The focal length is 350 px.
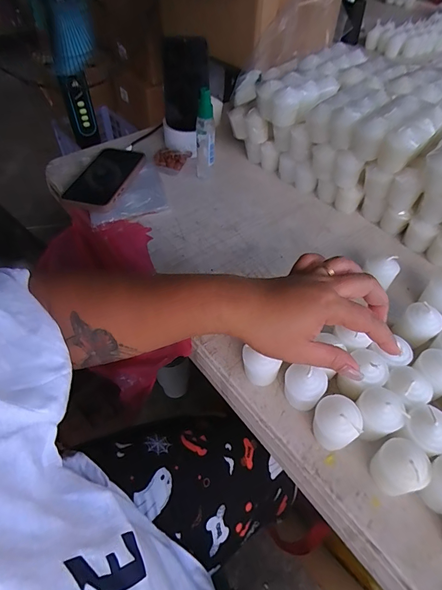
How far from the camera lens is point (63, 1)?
2.202 ft

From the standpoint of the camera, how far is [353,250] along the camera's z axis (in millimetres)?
484

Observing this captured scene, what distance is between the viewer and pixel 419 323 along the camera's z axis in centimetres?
35.9

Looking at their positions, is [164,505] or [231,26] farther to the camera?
[231,26]

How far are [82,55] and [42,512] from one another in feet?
2.761

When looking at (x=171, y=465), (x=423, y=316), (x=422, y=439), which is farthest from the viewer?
(x=171, y=465)

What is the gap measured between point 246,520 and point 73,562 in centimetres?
33.3

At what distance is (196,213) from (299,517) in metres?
0.628

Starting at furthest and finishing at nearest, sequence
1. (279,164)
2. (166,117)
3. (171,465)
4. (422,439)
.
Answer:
1. (166,117)
2. (279,164)
3. (171,465)
4. (422,439)

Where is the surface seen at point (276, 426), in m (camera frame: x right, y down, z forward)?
(0.053, 0.125, 0.330)

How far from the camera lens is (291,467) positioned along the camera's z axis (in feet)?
1.056

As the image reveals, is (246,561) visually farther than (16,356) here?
Yes

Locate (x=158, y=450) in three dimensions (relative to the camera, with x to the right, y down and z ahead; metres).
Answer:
(-0.077, 0.191, 0.429)

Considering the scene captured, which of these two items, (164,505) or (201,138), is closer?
(164,505)

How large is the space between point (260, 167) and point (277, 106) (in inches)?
5.38

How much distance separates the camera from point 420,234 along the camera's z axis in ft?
1.546

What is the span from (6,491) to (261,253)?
1.245ft

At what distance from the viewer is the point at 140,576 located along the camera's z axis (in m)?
0.200

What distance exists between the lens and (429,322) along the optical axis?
0.354 meters

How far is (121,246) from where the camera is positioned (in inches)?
19.05

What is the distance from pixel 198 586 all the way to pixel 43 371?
0.289 meters

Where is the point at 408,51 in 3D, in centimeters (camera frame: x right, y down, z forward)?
(53.6, -69.6, 99.5)

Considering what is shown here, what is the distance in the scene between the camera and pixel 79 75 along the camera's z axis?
0.803m
